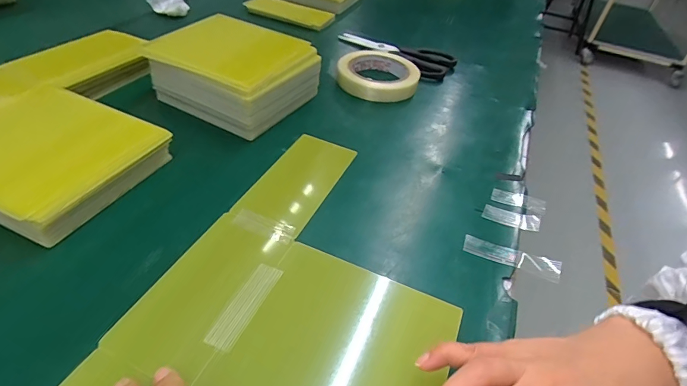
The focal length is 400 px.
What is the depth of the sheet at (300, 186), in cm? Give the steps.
Endpoints: (322, 139), (255, 228)
Actual size: about 10.7 cm
Apparent size = sqrt((322 - 255)^2 + (228 - 139)^2) = 111 px
Depth = focal length * actual size / apparent size = 400 * 10.7 / 111 = 38.6 cm
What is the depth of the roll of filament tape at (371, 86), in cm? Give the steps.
Endpoints: (336, 70), (419, 82)
Actual size: about 11.8 cm
Apparent size = sqrt((419 - 336)^2 + (82 - 70)^2) = 84 px
Depth = focal length * actual size / apparent size = 400 * 11.8 / 84 = 56.2 cm
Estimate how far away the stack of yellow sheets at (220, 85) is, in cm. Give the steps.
Endpoints: (144, 45), (309, 100)
Actual size: about 20.4 cm
Apparent size = sqrt((309 - 144)^2 + (100 - 45)^2) = 174 px
Depth = focal length * actual size / apparent size = 400 * 20.4 / 174 = 46.9 cm
